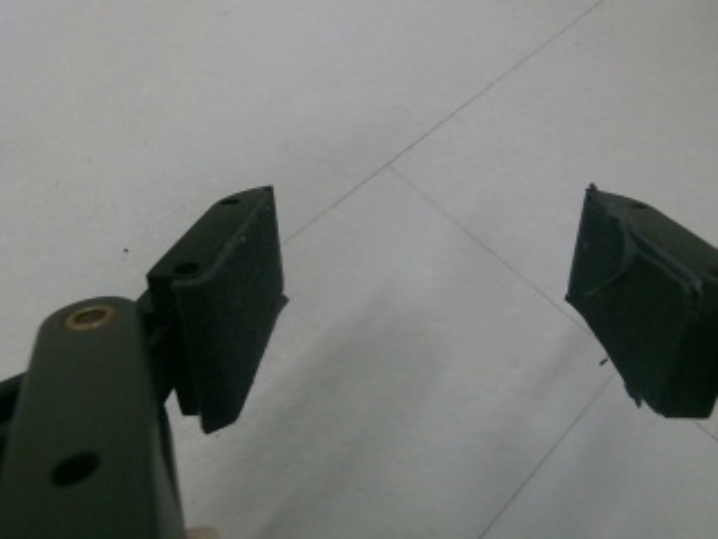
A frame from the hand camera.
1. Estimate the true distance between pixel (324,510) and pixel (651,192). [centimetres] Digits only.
13.5
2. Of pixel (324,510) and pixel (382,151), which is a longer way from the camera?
pixel (382,151)
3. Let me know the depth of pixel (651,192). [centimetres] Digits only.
14.9
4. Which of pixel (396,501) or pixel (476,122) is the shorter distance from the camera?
pixel (396,501)
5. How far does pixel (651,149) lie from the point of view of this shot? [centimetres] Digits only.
15.7
